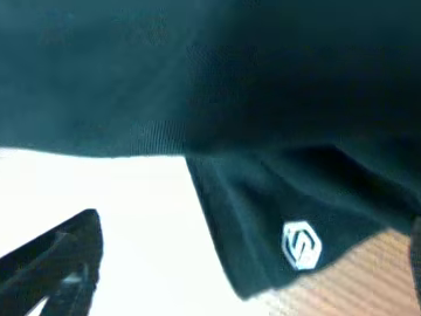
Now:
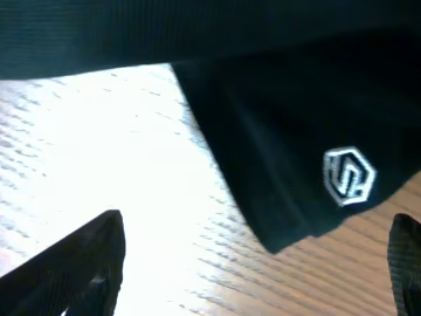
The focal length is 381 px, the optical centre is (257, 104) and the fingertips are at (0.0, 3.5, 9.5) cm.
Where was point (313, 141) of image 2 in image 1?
[276, 215]
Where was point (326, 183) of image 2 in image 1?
[284, 248]
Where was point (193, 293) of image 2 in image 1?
out of view
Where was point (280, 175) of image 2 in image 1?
[250, 237]
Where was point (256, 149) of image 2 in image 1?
[234, 217]
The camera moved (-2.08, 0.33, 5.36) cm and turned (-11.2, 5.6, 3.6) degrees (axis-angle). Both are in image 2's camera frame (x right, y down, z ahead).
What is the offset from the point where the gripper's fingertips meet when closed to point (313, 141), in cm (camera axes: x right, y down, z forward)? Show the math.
Match in image 1: (276, 215)
Lens distortion: small
With the camera's turn undone = (276, 215) rotated by (11.2, -5.6, -3.6) degrees = (243, 137)
Parallax in x = 243 - 313 = -70 px
Pixels from centre = 243 - 257 = -14 px
Depth = (focal length * move right - pixels from centre * move ahead) / parallax = (381 * (-2.08) - (-14) * 5.36) / (-70) = (-792.48 - (-75.04)) / (-70) = -717.44 / (-70) = 10.2 cm
Right of the camera = (x - centre x) * depth / focal length = (313 - 257) * 10.2 / 381 = 1.5 cm
Down from the camera = (y - centre y) * depth / focal length = (141 - 104) * 10.2 / 381 = 1.0 cm
From the fingertips = (right, down, depth) - fingertips = (1.5, 1.0, 10.2) - (0.0, 3.5, 9.5) = (1.5, -2.5, 0.7) cm
Would closing now pinch that exact spot? no
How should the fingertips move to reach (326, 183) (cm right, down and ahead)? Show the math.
Match in image 1: (284, 248)
Lens distortion: small
With the camera's turn undone = (284, 248) rotated by (11.2, -5.6, -3.6) degrees = (252, 167)
Parallax in x = 252 - 326 = -74 px
Pixels from centre = 252 - 257 = -5 px
Depth = (focal length * move right - pixels from centre * move ahead) / parallax = (381 * (-2.08) - (-5) * 5.36) / (-74) = (-792.48 - (-26.8)) / (-74) = -765.68 / (-74) = 10.3 cm
Right of the camera = (x - centre x) * depth / focal length = (326 - 257) * 10.3 / 381 = 1.9 cm
Down from the camera = (y - centre y) * depth / focal length = (183 - 104) * 10.3 / 381 = 2.1 cm
From the fingertips = (right, down, depth) - fingertips = (1.9, 2.1, 10.3) - (0.0, 3.5, 9.5) = (1.9, -1.4, 0.8) cm
Would closing now pinch that exact spot? maybe
